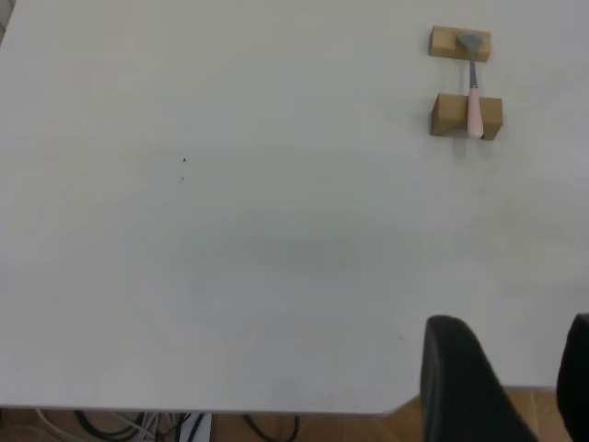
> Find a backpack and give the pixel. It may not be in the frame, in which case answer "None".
None
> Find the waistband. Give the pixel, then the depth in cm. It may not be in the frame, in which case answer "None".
None
